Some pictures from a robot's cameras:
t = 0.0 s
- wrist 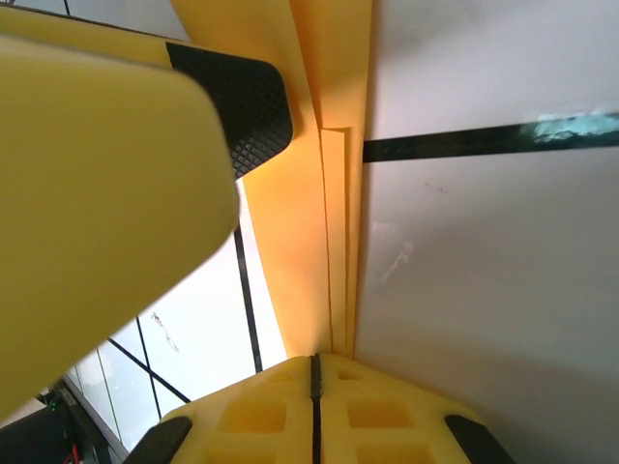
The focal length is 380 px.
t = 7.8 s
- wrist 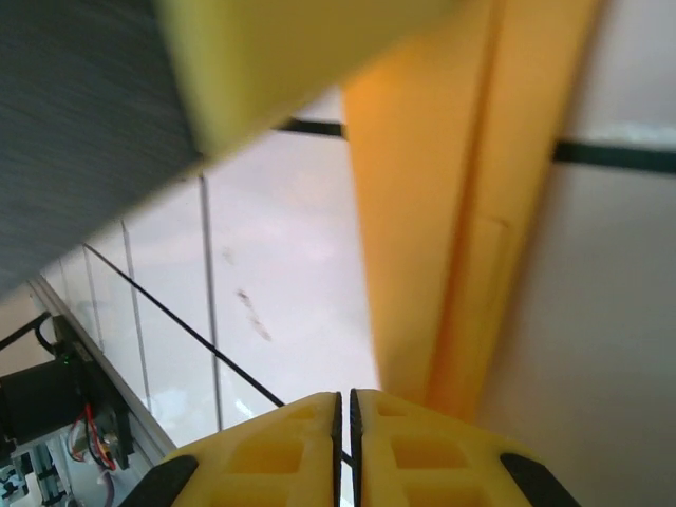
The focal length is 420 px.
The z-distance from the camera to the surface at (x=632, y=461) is 2.9 inches.
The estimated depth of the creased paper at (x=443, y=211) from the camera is 3.3 inches.
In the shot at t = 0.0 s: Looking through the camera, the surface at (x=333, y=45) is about 2.6 inches away.
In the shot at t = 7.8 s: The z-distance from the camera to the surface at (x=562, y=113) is 2.7 inches.
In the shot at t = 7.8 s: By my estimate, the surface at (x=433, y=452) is 2.8 inches from the camera.
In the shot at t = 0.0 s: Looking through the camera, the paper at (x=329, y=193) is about 3.0 inches away.
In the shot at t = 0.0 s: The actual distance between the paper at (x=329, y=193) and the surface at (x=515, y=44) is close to 1.5 inches.
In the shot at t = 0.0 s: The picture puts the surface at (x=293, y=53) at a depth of 2.8 inches.
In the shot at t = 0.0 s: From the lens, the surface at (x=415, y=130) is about 2.5 inches away.
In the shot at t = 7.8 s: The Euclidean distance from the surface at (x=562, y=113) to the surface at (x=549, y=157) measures 0.3 inches.
